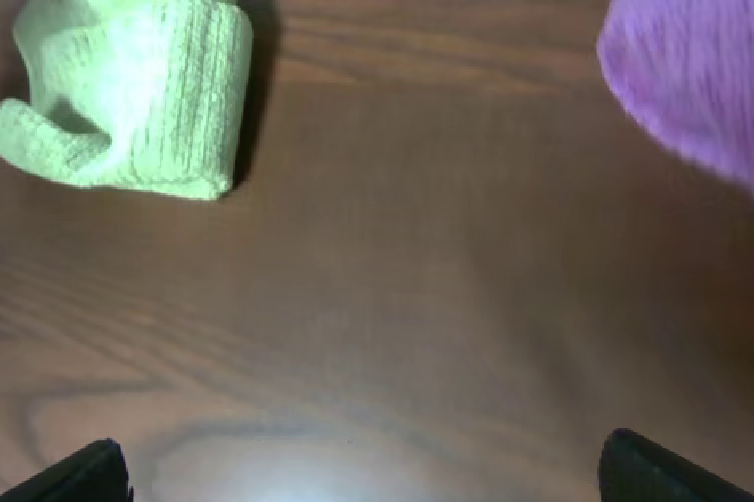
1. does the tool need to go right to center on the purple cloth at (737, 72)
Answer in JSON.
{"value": true}
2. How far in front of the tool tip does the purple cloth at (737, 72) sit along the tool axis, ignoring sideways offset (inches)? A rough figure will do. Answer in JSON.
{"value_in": 4}
